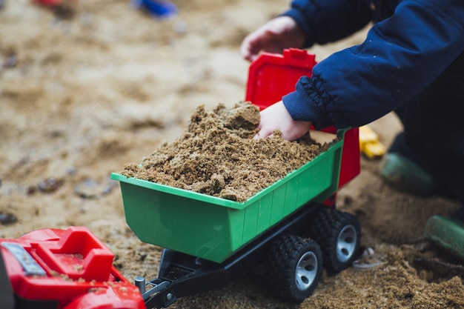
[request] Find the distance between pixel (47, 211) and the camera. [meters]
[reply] 1.118 meters
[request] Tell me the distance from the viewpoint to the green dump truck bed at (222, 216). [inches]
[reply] 31.5 inches
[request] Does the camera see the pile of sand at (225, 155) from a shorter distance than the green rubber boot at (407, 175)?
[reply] Yes
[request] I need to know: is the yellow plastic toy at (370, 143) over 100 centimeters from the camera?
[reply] Yes
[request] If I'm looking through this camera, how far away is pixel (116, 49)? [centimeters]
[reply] 163.5 centimeters
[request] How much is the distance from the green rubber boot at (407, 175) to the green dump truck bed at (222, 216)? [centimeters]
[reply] 44.9 centimeters
